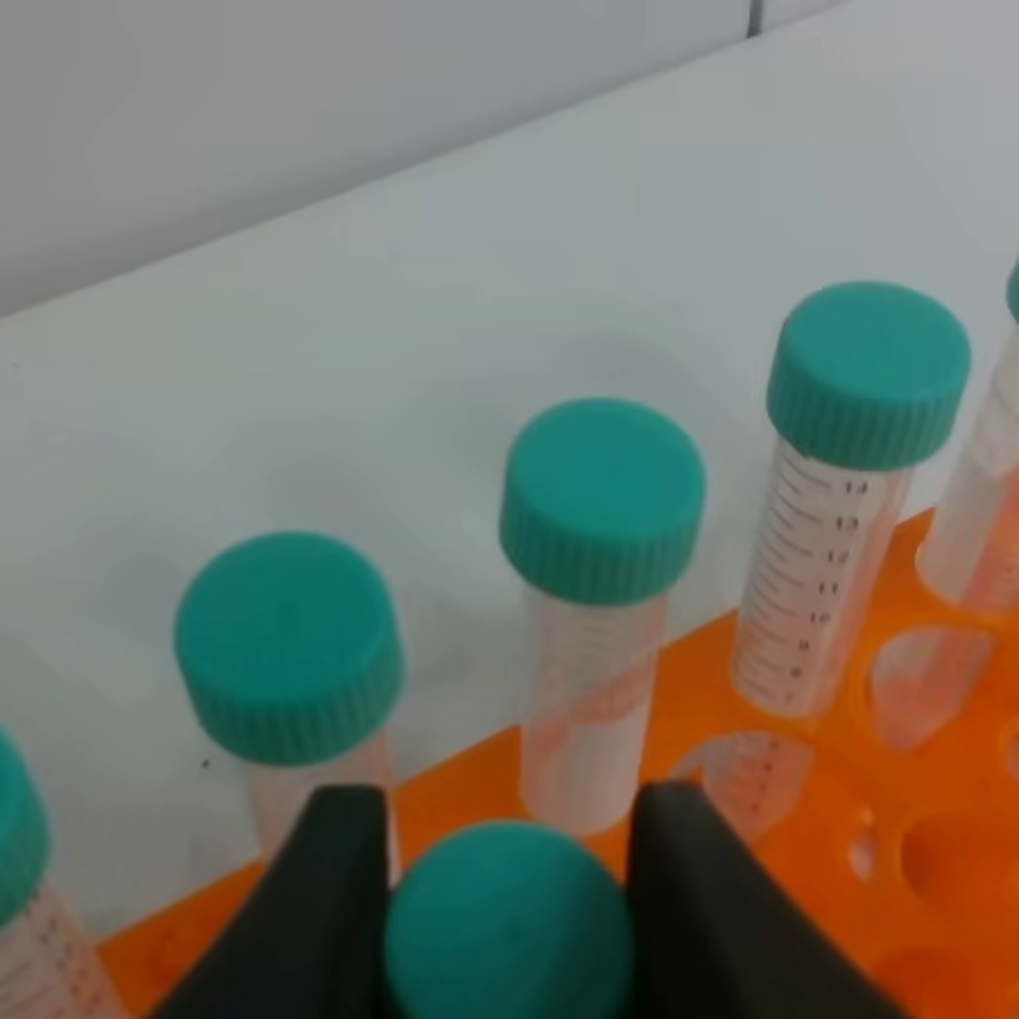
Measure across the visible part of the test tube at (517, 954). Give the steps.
True size ~ 1.8 cm
Opposite edges: (386, 954), (632, 954)
Size in pixels = 632 - 386 = 246 px
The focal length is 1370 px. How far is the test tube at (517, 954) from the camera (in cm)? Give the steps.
Depth = focal length * true size / size in pixels = 1370 * 1.8 / 246 = 10.0 cm
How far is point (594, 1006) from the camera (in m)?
0.10
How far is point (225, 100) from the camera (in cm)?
41.6
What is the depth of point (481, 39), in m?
0.46
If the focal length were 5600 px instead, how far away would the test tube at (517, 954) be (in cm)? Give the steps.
Depth = focal length * true size / size in pixels = 5600 * 1.8 / 246 = 41.0 cm
